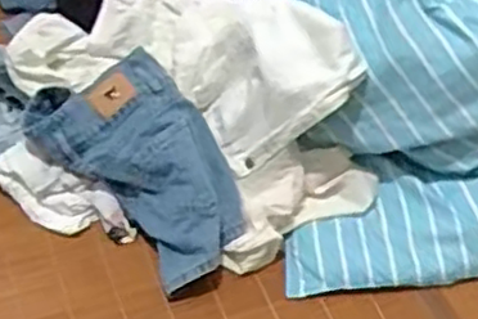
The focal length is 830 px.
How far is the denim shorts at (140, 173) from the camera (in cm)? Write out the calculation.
Edge pixels: (47, 88), (213, 272)
Real span ~ 34.9 cm
Span in pixels = sqrt((213 - 47)**2 + (272 - 88)**2) = 248 px
Depth = focal length * real span / span in pixels = 830 * 34.9 / 248 = 116.8 cm
